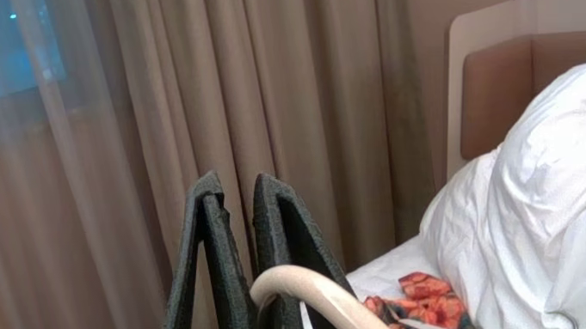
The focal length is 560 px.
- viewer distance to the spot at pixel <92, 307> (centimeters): 166.4
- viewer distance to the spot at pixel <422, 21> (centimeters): 217.0
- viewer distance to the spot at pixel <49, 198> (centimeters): 152.6
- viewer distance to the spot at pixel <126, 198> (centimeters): 169.1
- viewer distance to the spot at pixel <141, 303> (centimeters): 178.8
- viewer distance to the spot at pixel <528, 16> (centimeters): 178.4
